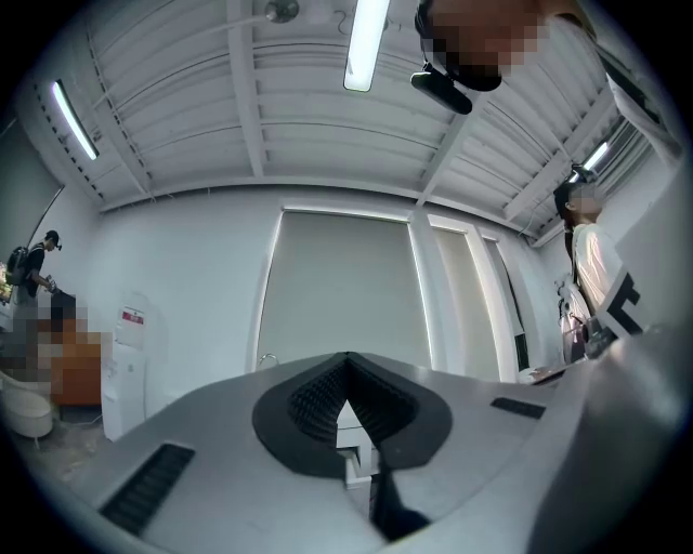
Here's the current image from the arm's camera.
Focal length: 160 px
**Looking at this photo, what's the depth of pixel (251, 312)?
A. 1.7 ft
B. 0.8 ft
C. 3.6 ft**
C

**From this vantage point, how far off is pixel (349, 176)?
A. 5.5 ft
B. 2.1 ft
C. 3.4 ft**
A

**From the camera, how far is pixel (251, 183)?
A. 5.1 ft
B. 9.1 ft**
A

**Give me the range from the camera to pixel (299, 219).
A. 5.8 ft
B. 2.8 ft**
A

**What's the distance from my viewpoint to pixel (315, 169)?
A. 13.2 ft
B. 8.4 ft
C. 5.4 ft**
C

